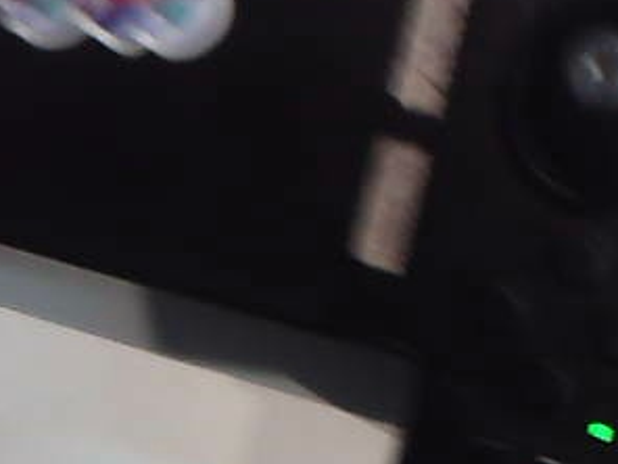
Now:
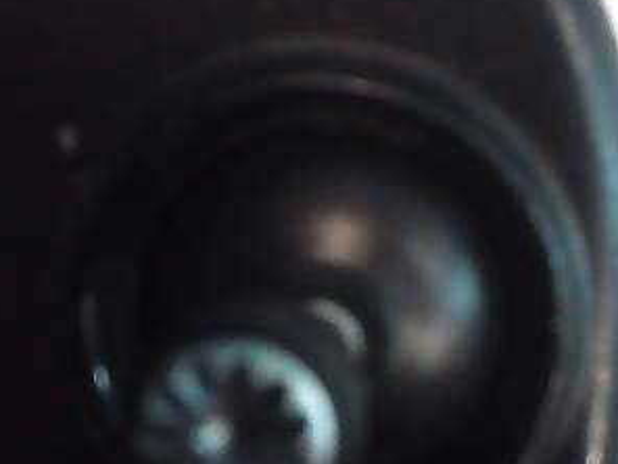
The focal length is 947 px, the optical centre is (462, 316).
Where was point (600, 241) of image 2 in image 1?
out of view
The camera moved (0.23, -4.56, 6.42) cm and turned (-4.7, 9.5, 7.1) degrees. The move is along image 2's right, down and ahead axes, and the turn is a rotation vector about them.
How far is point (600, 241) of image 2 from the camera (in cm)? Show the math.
In image 1: out of view, so can't triangulate
Estimated depth ~ 6.1 cm
